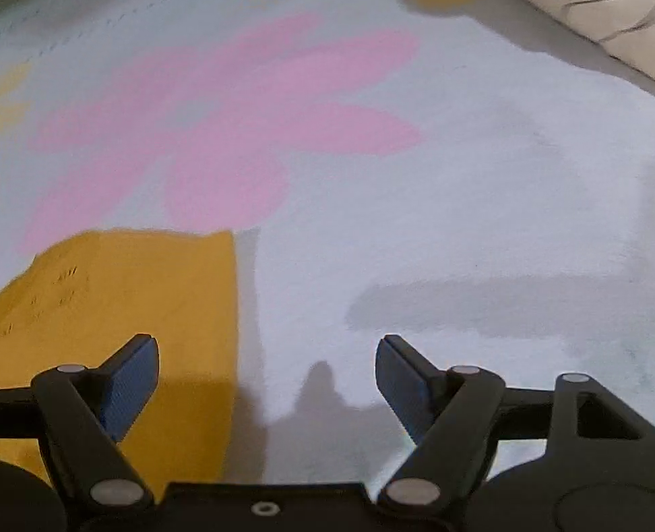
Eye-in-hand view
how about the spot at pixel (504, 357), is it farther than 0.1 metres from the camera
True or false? true
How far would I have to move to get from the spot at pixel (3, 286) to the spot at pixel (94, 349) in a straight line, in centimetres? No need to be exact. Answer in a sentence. From the spot at pixel (3, 286) to the spot at pixel (94, 349) it is 11 centimetres.
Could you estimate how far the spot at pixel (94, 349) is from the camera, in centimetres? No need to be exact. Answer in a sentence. The distance from the camera to the spot at pixel (94, 349) is 23 centimetres.
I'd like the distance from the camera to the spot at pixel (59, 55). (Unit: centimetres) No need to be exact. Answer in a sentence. From the viewpoint of this photo, the spot at pixel (59, 55) is 43 centimetres away.
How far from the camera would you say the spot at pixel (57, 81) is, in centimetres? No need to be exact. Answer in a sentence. The range from the camera to the spot at pixel (57, 81) is 40 centimetres.
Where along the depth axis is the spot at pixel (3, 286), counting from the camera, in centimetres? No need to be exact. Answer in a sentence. The spot at pixel (3, 286) is at a depth of 28 centimetres.
